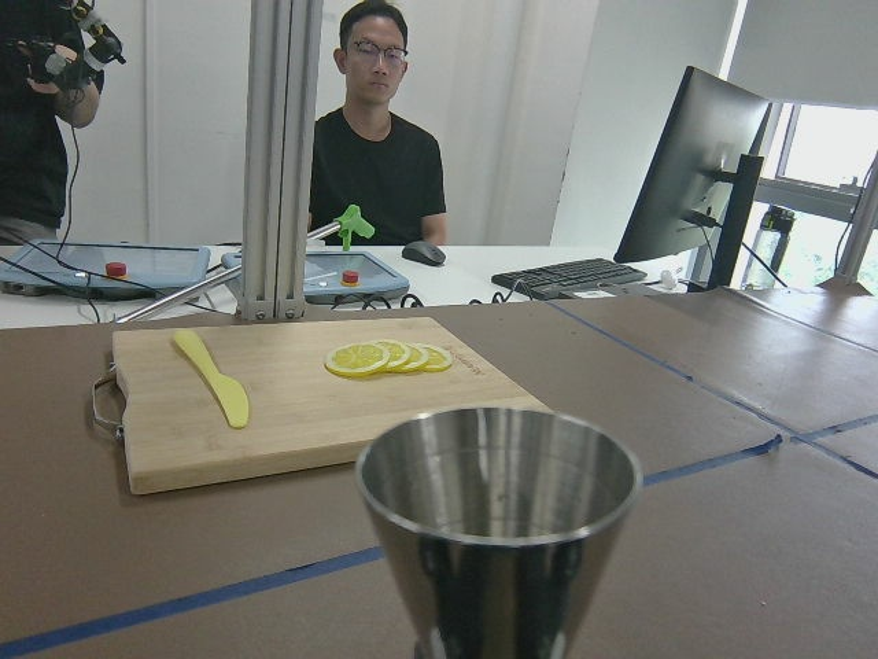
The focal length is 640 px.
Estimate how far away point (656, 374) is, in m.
0.713
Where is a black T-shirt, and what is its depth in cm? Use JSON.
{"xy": [391, 177], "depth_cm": 179.3}
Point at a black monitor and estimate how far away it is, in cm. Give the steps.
Location: (715, 126)
Edge pixels: (678, 253), (741, 88)
Apparent size = sqrt((741 - 678)^2 + (253 - 88)^2) = 177 px
True size ≈ 31.2 cm
Distance from the camera = focal length * true size / apparent size = 640 * 31.2 / 177 = 112.8 cm
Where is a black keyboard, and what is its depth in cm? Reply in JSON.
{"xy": [543, 282], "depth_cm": 135.2}
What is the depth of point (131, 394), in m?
0.476
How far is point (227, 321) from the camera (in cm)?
66.2
